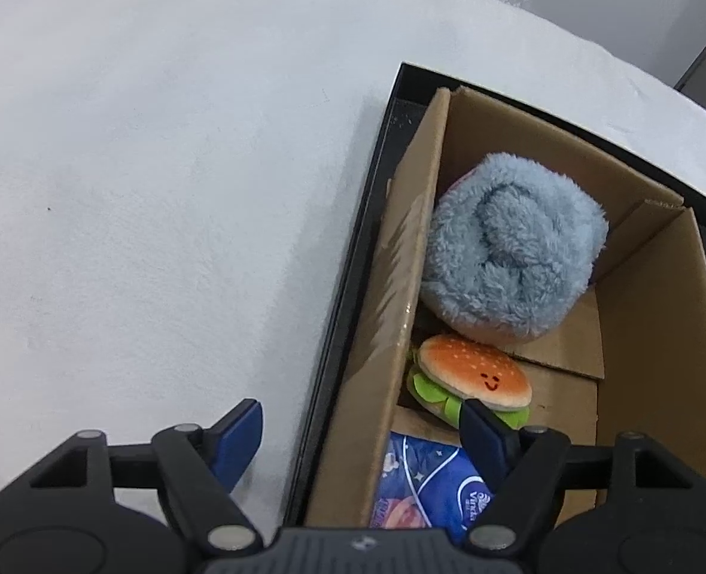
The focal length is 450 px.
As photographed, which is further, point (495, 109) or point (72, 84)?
point (72, 84)

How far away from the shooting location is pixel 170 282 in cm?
21.2

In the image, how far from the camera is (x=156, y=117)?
0.869 feet

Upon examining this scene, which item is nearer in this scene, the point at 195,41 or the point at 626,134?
the point at 195,41

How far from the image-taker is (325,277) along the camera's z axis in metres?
0.23

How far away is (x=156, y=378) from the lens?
188 millimetres

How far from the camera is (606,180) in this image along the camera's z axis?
18.5 cm

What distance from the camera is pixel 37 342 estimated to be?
180 millimetres

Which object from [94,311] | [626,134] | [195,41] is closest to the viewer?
[94,311]

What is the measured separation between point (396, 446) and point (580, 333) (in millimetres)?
134

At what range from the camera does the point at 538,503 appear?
0.214 ft

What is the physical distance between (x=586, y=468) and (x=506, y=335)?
91 mm

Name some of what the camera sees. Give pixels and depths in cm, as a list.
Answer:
- cardboard box (662, 321): 18.5 cm
- blue packet (428, 483): 15.8 cm
- burger plush (470, 375): 17.0 cm
- white cloth-covered table (99, 172): 23.5 cm
- fluffy blue plush (512, 249): 16.4 cm

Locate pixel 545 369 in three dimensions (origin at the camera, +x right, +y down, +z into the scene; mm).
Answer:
(100, 42, 216)

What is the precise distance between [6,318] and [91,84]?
0.19 m

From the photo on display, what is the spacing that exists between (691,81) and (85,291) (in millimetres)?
1838

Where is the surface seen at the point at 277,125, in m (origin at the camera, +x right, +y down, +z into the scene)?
(-0.050, -0.107, 0.281)

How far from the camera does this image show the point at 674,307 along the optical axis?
17.8 cm
